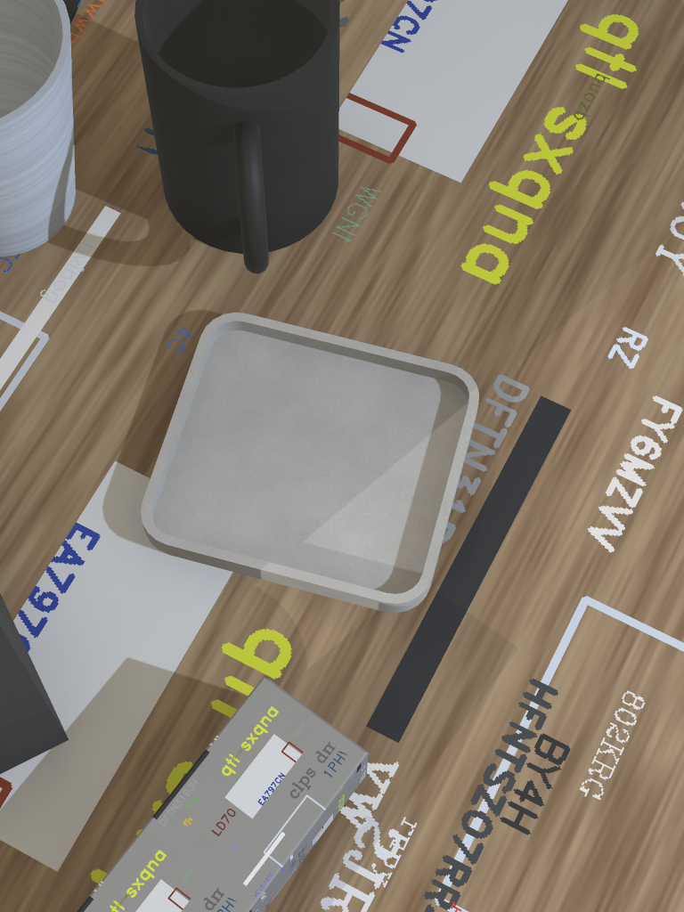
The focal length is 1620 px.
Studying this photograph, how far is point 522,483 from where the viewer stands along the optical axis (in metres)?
0.652

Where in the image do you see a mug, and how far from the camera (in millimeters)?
(244, 117), 605 millimeters

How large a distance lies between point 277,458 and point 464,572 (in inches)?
3.47

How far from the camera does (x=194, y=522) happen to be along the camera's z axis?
0.641 metres

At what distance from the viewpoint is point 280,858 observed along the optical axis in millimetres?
555

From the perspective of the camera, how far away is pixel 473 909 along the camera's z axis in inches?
23.01

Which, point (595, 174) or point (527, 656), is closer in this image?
point (527, 656)

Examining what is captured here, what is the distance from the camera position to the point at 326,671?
0.620m

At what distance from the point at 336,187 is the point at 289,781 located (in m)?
0.268

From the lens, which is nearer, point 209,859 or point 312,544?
point 209,859

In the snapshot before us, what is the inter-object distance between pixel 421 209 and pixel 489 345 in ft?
0.235

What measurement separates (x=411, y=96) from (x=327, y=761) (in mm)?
316

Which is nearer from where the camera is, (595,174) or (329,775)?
(329,775)

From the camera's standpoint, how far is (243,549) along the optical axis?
0.637 m

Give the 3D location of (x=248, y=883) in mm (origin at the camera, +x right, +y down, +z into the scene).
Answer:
(-32, 146, 551)

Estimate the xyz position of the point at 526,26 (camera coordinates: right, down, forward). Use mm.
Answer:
(85, -198, 745)

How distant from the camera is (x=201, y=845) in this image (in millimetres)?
556

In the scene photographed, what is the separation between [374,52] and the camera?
0.738m
